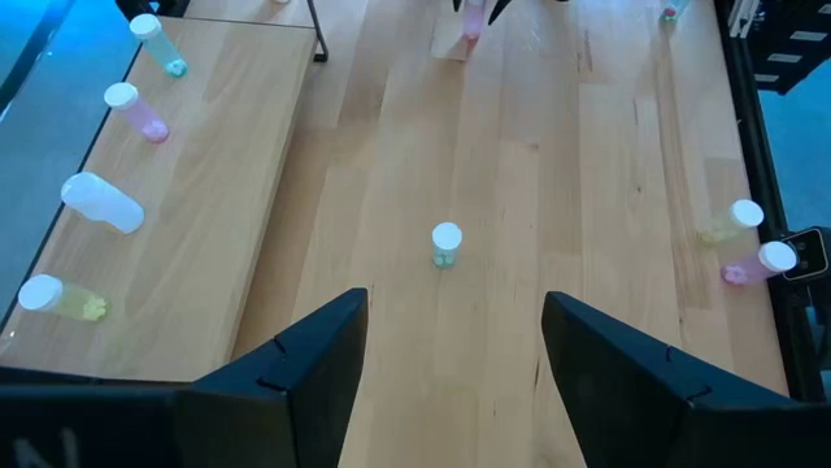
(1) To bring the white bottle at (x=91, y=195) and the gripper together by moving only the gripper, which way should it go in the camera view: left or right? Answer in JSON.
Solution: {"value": "left"}
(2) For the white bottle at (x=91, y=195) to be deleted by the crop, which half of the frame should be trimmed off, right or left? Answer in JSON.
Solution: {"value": "left"}
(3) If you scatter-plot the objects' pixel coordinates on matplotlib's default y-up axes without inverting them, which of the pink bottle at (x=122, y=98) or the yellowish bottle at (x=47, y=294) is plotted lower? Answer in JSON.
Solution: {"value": "the pink bottle"}
